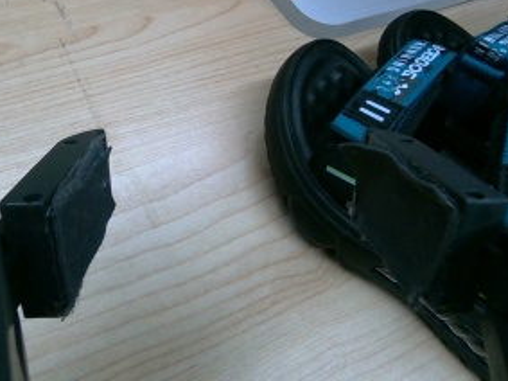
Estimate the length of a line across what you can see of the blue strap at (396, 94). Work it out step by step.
Physical size ≈ 2.4 cm
Opposite edges: (376, 74), (420, 118)
Apparent size = √((420 - 376)² + (118 - 74)²) = 62 px
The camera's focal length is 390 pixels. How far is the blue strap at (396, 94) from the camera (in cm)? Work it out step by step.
Distance = focal length × physical size / apparent size = 390 × 2.4 / 62 = 15.1 cm
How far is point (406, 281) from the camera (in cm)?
8.4
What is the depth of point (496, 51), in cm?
17.1
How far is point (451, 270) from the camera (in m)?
0.07
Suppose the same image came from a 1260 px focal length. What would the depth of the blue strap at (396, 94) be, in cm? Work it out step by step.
Distance = focal length × physical size / apparent size = 1260 × 2.4 / 62 = 48.8 cm
